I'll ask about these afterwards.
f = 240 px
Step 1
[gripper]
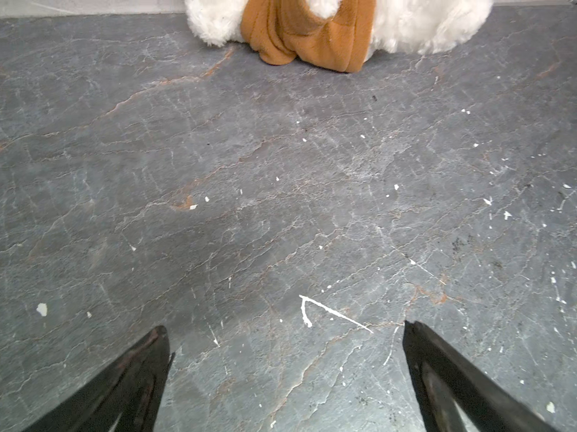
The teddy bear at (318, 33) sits 248 mm from the camera.
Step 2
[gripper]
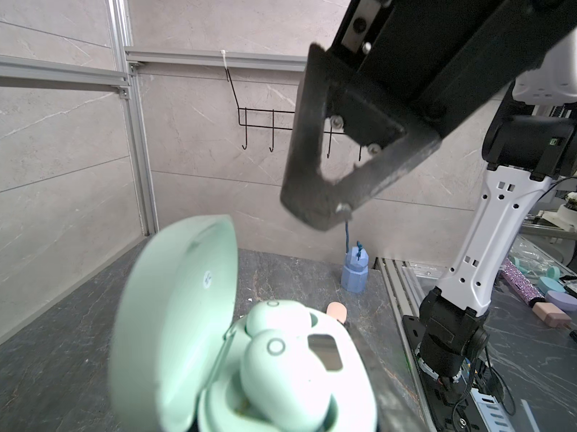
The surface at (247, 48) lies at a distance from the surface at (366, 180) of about 640 mm.
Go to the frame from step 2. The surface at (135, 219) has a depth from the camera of 753 mm.
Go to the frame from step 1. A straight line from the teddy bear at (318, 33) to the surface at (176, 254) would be 251 mm long.
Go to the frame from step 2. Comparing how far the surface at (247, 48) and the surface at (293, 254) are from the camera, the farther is the surface at (293, 254).
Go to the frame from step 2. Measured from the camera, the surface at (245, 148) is 677 mm away.
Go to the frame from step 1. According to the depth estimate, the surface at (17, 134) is 235 mm from the camera.
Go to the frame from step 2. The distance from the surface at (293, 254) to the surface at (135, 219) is 501 mm.
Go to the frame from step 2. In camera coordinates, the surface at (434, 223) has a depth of 675 mm.
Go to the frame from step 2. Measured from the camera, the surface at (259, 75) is 596 mm away.
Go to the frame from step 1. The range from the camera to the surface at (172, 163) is 244 mm.
